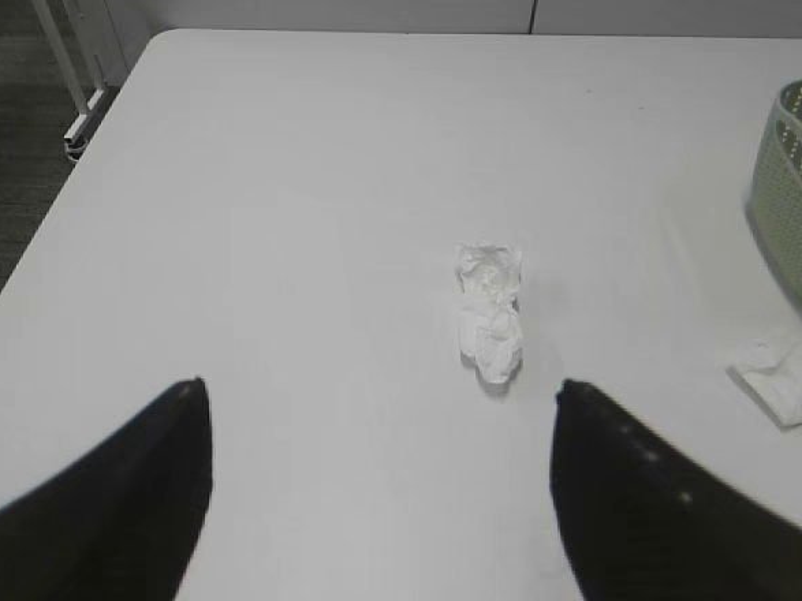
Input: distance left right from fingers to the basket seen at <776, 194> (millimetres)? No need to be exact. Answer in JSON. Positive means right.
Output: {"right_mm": 266}
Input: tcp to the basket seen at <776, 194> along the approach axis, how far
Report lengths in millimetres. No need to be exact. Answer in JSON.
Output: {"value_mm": 335}
